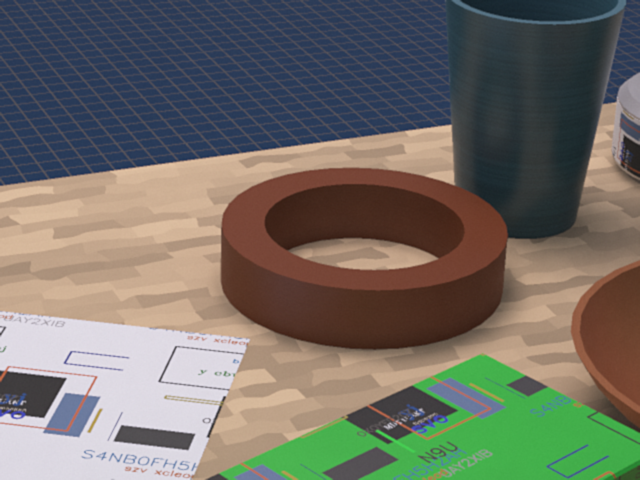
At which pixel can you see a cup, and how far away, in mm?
(528, 103), 751 mm

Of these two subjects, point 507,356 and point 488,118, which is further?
point 488,118

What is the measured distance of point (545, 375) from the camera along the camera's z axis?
684 mm

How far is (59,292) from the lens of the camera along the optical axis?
28.63 inches

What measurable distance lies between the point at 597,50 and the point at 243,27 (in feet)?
7.84

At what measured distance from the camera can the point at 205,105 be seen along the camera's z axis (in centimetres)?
280.4

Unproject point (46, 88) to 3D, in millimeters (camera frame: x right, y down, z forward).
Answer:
(-401, -222, 2841)

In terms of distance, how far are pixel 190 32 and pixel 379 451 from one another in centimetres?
262.6

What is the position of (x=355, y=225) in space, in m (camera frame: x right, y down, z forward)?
(0.014, -0.006, 0.776)

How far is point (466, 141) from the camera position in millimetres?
775

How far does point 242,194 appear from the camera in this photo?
75.5 cm

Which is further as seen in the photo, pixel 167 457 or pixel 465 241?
pixel 465 241

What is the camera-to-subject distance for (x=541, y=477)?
19.11 inches

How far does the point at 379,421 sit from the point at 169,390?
17.1 cm

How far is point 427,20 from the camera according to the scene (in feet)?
10.42

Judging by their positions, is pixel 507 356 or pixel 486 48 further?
pixel 486 48

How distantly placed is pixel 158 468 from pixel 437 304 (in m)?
0.13

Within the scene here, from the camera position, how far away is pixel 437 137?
2.879 ft
